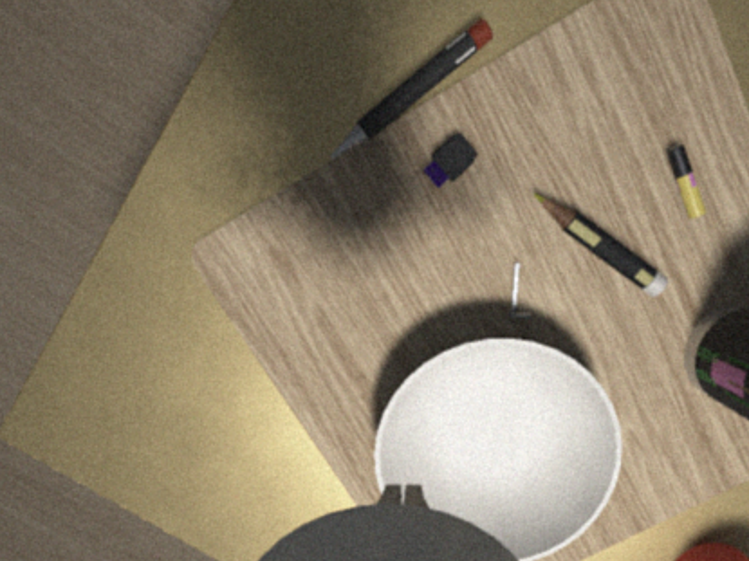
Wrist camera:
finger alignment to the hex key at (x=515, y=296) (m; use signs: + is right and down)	(0.065, -0.039)
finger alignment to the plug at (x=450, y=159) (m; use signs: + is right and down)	(0.022, -0.122)
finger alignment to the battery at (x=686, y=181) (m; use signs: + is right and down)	(0.166, -0.110)
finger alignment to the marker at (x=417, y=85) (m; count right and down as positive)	(0.003, -0.161)
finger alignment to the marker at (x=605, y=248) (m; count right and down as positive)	(0.118, -0.071)
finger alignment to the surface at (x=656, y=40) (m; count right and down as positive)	(0.143, -0.189)
